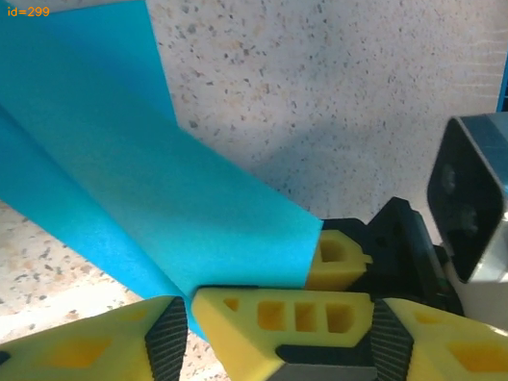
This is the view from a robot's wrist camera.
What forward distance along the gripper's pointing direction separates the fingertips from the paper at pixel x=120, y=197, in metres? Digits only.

0.030

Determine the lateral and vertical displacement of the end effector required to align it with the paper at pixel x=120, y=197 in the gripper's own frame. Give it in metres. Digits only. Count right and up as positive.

(-0.048, +0.016)

